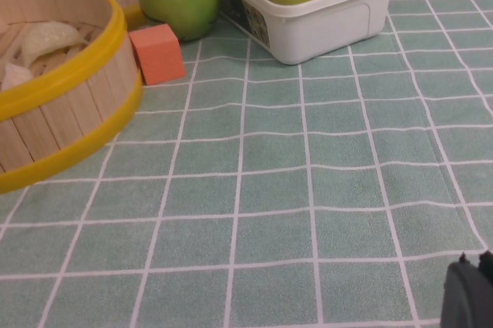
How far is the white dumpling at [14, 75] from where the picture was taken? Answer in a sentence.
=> I'd estimate 0.335 m.
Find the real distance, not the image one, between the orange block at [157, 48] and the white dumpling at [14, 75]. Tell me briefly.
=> Roughly 0.109 m.
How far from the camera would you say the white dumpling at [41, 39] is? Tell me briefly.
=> Looks like 0.384 m.
